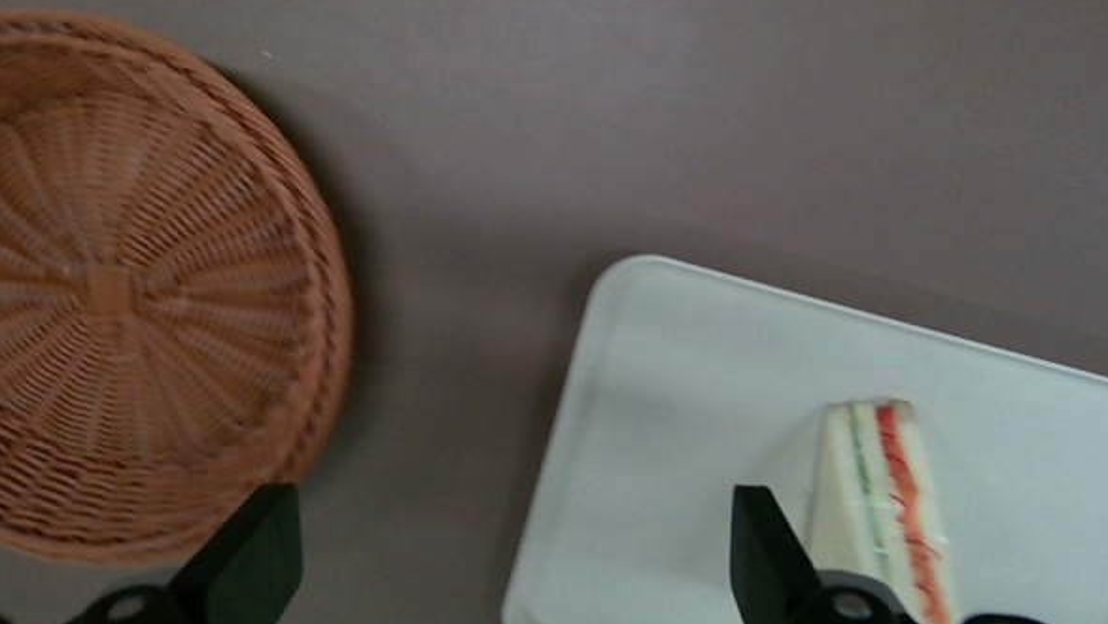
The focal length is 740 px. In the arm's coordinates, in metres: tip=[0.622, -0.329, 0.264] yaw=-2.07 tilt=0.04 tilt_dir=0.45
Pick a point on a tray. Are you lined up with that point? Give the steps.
Tray: at (687, 437)
Going straight down, the gripper lands at: (565, 285)
Error right in the picture ≈ 0.070 m
Error up in the picture ≈ -0.091 m
Picture right, in the arm's axes = (cos(yaw), sin(yaw)) = (cos(-2.07), sin(-2.07)) = (-0.479, -0.878)
Picture up, in the arm's axes = (-sin(yaw), cos(yaw)) = (0.878, -0.479)
Move = error right × picture right + error up × picture up = 0.070 × (-0.479, -0.878) + (-0.091) × (0.878, -0.479) = (-0.113, -0.018) m
Target = tip + move = (0.622, -0.329) + (-0.113, -0.018) = (0.509, -0.347) m
Length of the move = √((-0.113)² + (-0.018)²) = 0.114 m
Lined up (within 0.02 m)? 0.114 ≥ 0.02, so no
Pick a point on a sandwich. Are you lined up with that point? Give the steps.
Sandwich: at (885, 507)
Going straight down, the gripper lands at: (565, 285)
Error right in the picture ≈ 0.173 m
Error up in the picture ≈ -0.116 m
Picture right, in the arm's axes = (cos(yaw), sin(yaw)) = (cos(-2.07), sin(-2.07)) = (-0.479, -0.878)
Picture up, in the arm's axes = (-sin(yaw), cos(yaw)) = (0.878, -0.479)
Move = error right × picture right + error up × picture up = 0.173 × (-0.479, -0.878) + (-0.116) × (0.878, -0.479) = (-0.185, -0.096) m
Target = tip + move = (0.622, -0.329) + (-0.185, -0.096) = (0.437, -0.425) m
Length of the move = √((-0.185)² + (-0.096)²) = 0.208 m
Lined up (within 0.02 m)? 0.208 ≥ 0.02, so no
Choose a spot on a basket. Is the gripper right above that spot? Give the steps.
Basket: at (120, 288)
Going straight down, the gripper lands at: (565, 285)
Error right in the picture ≈ -0.253 m
Error up in the picture ≈ 0.003 m
Picture right, in the arm's axes = (cos(yaw), sin(yaw)) = (cos(-2.07), sin(-2.07)) = (-0.479, -0.878)
Picture up, in the arm's axes = (-sin(yaw), cos(yaw)) = (0.878, -0.479)
Move = error right × picture right + error up × picture up = -0.253 × (-0.479, -0.878) + 0.003 × (0.878, -0.479) = (0.124, 0.221) m
Target = tip + move = (0.622, -0.329) + (0.124, 0.221) = (0.746, -0.108) m
Length of the move = √(0.124² + 0.221²) = 0.253 m
Lined up (within 0.02 m)? 0.253 ≥ 0.02, so no
